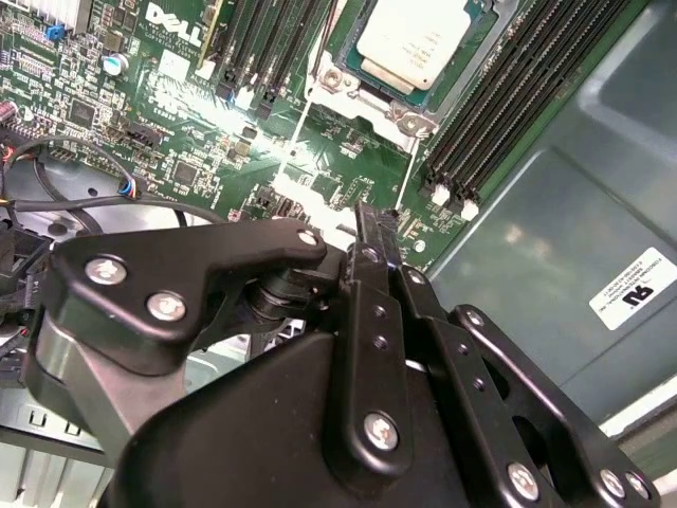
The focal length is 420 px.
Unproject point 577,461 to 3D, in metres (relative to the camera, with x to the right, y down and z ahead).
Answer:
(0.049, 0.043, 0.085)

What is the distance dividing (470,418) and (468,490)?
1.2 centimetres

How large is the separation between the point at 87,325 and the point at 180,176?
0.188 meters

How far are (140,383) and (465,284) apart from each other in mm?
203

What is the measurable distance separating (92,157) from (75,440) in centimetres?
16.5

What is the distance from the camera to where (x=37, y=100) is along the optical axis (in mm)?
213

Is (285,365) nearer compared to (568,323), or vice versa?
(285,365)

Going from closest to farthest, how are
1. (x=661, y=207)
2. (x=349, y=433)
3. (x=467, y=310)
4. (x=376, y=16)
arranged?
1. (x=349, y=433)
2. (x=467, y=310)
3. (x=661, y=207)
4. (x=376, y=16)

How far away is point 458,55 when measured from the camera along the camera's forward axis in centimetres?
20.4

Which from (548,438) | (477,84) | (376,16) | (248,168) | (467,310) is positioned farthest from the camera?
(248,168)

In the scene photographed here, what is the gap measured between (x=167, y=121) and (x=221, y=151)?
3.1 centimetres

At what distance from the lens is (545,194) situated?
210mm

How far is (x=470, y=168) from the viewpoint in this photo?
235mm

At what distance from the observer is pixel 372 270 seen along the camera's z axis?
0.117 m

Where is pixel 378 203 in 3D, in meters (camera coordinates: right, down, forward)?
(0.024, -0.029, 0.251)

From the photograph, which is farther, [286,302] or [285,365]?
[286,302]

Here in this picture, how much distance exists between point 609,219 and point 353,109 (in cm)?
12.4

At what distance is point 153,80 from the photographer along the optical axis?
0.686 feet

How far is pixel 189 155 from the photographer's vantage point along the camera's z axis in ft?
0.760

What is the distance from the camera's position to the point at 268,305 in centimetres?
10.8

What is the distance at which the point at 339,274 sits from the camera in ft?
0.391

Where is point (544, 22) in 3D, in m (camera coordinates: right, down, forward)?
(0.098, -0.109, 0.196)

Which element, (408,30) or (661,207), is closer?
(661,207)
